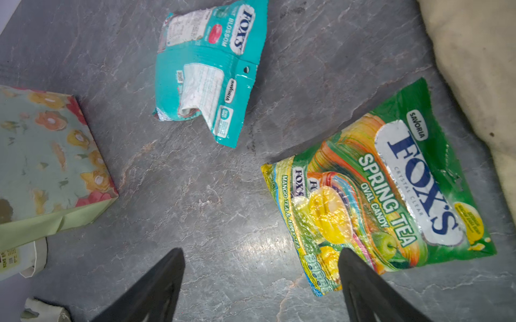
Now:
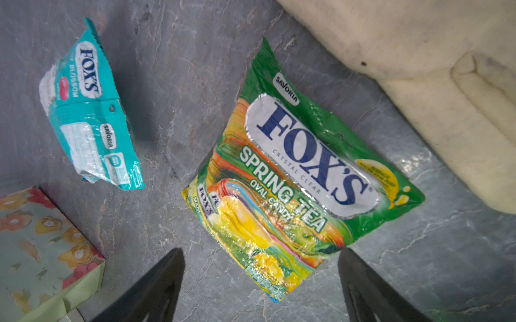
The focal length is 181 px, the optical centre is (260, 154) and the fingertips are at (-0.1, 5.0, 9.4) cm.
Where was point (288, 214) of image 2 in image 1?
[384, 222]
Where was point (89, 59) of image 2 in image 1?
[247, 22]
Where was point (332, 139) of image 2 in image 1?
[447, 179]
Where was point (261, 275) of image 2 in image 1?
[319, 265]
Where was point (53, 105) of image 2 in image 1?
[195, 42]
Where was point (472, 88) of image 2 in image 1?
out of view
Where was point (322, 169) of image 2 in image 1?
[429, 198]
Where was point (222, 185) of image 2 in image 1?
[328, 176]
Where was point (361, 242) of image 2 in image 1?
[415, 270]
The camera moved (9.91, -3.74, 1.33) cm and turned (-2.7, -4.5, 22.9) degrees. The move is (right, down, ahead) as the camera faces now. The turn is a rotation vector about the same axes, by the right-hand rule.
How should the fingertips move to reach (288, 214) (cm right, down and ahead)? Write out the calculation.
Match in image 1: (384, 222)
Lens distortion: small
With the camera's turn undone = (384, 222) rotated by (2.7, 4.5, -22.9) degrees = (421, 158)
Parallax in x = 421 - 288 = 133 px
Pixels from centre = 421 - 260 = 161 px
Depth = (focal length × move right - pixels from centre × move ahead) / parallax = (181 × 9.91 - 161 × 1.33) / 133 = (1793.71 - 214.13) / 133 = 1579.58 / 133 = 11.9 cm
Right of the camera ≈ 1.8 cm
Down from the camera ≈ 3.6 cm
Offset = (right, down, depth) - fingertips = (1.8, 3.6, 11.9) - (-0.1, 5.0, 9.4) = (1.9, -1.4, 2.5) cm
If I closed now, would that point be between the fingertips? no
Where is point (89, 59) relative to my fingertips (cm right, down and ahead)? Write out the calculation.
Match in image 1: (247, 22)
Lens distortion: small
With the camera's turn undone = (247, 22) rotated by (2.7, 4.5, -22.9) degrees = (208, 24)
Parallax in x = 208 - 89 = 119 px
Pixels from centre = 208 - 260 = -52 px
Depth = (focal length × move right - pixels from centre × move ahead) / parallax = (181 × 9.91 - (-52) × 1.33) / 119 = (1793.71 - (-69.16)) / 119 = 1862.87 / 119 = 15.7 cm
Right of the camera ≈ -14.9 cm
Down from the camera ≈ -7.7 cm
Offset = (right, down, depth) - fingertips = (-14.9, -7.7, 15.7) - (-0.1, 5.0, 9.4) = (-14.8, -12.7, 6.3) cm
If I closed now, would that point be between the fingertips? no
